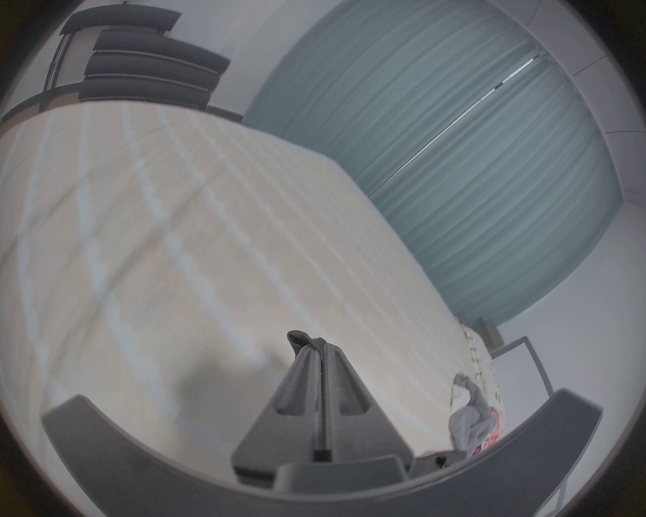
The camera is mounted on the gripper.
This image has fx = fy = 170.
Q: How far does the camera sit from pixel 305,99?
A: 121.8 cm.
Q: From where this photo was taken, how far away is pixel 271,179?
A: 33.7 cm.
Q: If I'm looking through this camera, how far away is pixel 428,317?
A: 54.4 cm.
Q: Can you tell how far pixel 183,315 is from the camera?
A: 11.4 cm.
